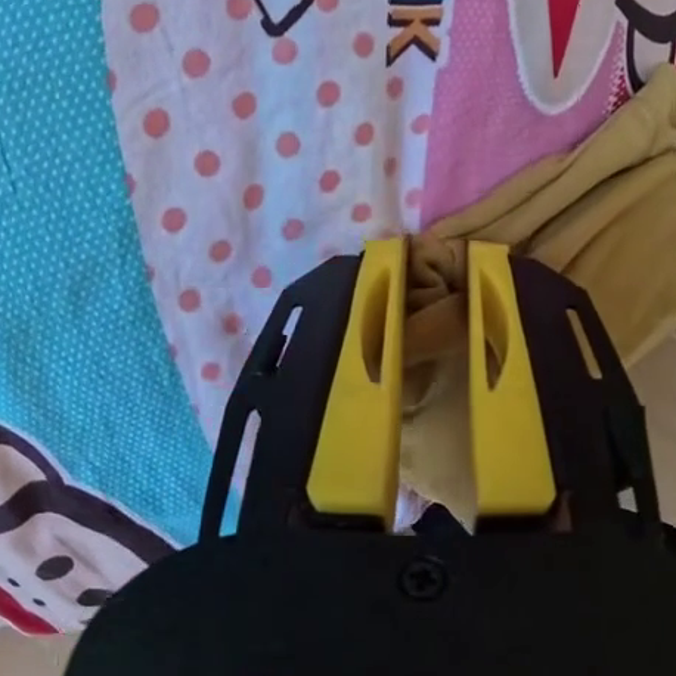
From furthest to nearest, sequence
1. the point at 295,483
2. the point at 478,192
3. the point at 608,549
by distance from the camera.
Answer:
1. the point at 478,192
2. the point at 295,483
3. the point at 608,549

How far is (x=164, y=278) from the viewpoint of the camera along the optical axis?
14.2 centimetres

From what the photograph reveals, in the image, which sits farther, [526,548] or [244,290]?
[244,290]

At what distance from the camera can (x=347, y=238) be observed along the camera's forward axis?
0.526ft

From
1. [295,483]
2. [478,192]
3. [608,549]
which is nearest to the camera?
[608,549]

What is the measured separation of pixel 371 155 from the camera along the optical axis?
0.472ft

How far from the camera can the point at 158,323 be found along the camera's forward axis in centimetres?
15.1

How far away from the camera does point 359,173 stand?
0.15 meters

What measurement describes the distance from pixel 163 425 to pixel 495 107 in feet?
0.64

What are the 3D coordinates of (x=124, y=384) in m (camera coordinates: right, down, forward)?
(-0.083, 0.020, 0.157)

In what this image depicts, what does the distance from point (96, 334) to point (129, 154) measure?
64mm

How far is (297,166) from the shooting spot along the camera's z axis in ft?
0.45

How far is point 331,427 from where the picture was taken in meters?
0.08

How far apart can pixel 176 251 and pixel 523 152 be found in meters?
0.15

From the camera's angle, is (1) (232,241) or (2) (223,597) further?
(1) (232,241)

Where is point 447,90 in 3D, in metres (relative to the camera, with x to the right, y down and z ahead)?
(0.039, -0.094, 0.138)

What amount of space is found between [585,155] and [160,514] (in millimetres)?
279

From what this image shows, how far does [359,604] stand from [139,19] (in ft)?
0.46

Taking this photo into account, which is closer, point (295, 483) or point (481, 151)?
point (295, 483)

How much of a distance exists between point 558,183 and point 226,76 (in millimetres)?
160

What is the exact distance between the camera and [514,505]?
6.3 cm

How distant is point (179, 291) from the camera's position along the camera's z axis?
14.7 cm

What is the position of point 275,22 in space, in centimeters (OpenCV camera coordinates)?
(-2.5, -9.3, 10.5)
